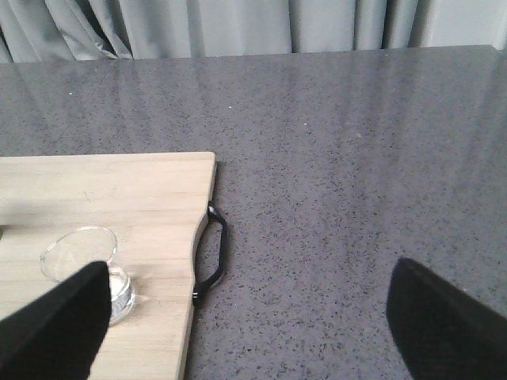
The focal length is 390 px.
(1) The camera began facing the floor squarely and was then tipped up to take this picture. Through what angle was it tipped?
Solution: Around 49 deg.
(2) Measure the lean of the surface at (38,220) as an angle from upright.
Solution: Around 89 deg.
